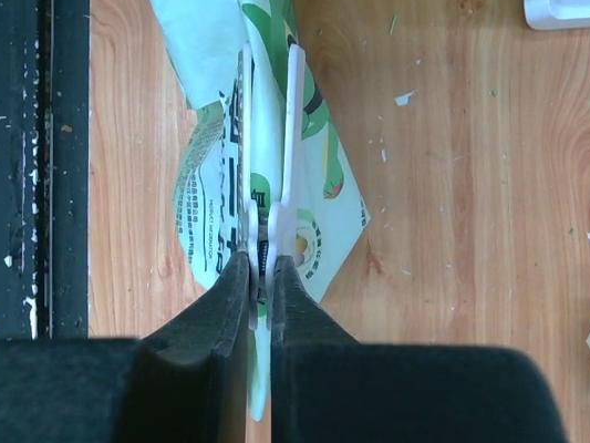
Input: Need the closer of point (580, 110) and point (227, 133) to the camera.
Output: Of point (580, 110) and point (227, 133), the shallower in depth is point (227, 133).
Input: Which of point (254, 269) or point (455, 67) is the shorter distance from the camera?
Output: Comparing point (254, 269) and point (455, 67), the smaller distance from the camera belongs to point (254, 269).
Input: I want to know how far point (334, 89) is from the camera. (in inches)
Output: Looking through the camera, point (334, 89) is about 11.8 inches away.
Input: Give the 3D distance separating point (145, 276) and point (334, 89). (in inches)
Output: The direct distance between point (145, 276) and point (334, 89) works out to 7.4 inches.
Input: Compute the depth of point (145, 276) in camera coordinates. (in inches)
Output: Seen from the camera, point (145, 276) lies at a depth of 11.9 inches.
Input: What's the range from the camera to point (529, 243) (inches)?
Output: From where the picture was taken, point (529, 243) is about 11.8 inches away.
